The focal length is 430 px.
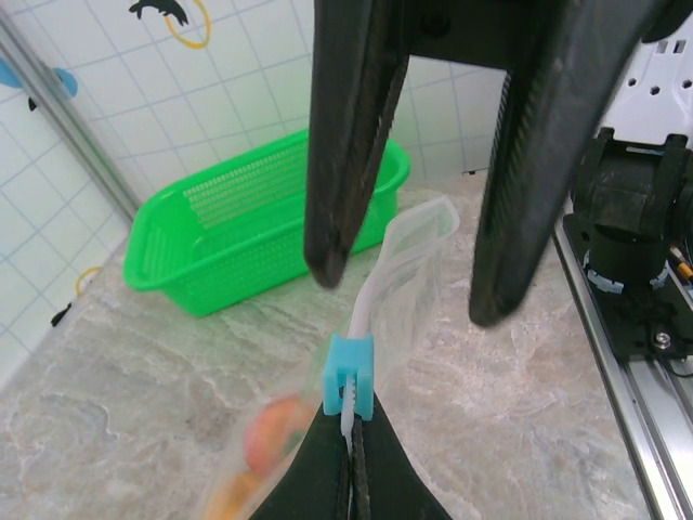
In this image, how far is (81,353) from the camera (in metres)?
0.574

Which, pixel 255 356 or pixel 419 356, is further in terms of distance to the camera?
pixel 255 356

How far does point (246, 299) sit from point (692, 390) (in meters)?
0.465

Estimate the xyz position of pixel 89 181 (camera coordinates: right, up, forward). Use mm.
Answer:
(-473, 149, 777)

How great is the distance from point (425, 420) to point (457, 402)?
0.033 metres

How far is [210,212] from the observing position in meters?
0.700

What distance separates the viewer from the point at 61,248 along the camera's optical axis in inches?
27.89

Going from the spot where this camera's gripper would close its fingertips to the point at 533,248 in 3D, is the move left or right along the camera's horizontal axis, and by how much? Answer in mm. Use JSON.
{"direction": "right", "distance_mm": 24}

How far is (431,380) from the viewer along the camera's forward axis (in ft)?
1.293

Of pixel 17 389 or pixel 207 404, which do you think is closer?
pixel 207 404

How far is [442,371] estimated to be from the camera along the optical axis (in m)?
0.399

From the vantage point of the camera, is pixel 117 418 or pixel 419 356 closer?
pixel 419 356

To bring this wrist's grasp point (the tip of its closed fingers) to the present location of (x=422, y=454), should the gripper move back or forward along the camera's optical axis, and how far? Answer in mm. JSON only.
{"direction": "forward", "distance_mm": 251}

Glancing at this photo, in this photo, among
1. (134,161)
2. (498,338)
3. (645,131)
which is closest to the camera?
(645,131)

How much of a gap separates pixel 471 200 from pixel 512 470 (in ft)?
1.177

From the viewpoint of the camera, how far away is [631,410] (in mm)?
325

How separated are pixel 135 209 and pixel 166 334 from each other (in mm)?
395

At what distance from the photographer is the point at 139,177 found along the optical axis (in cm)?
80.8

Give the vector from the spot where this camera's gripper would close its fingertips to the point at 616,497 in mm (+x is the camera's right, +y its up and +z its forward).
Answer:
(184, -128, 192)

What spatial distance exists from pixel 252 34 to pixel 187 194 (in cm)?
26.0

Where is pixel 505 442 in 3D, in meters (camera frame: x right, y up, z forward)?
(0.127, -0.143, 0.335)

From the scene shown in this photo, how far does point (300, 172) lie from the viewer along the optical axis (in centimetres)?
70.4

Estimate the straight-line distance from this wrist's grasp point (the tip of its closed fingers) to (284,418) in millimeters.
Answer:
336

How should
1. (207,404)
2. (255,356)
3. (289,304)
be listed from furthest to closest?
(289,304)
(255,356)
(207,404)

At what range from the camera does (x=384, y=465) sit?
0.201 feet

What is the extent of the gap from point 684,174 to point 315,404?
0.355 m

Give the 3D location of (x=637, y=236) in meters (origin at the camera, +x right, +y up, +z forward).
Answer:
(0.245, 0.021, 0.352)
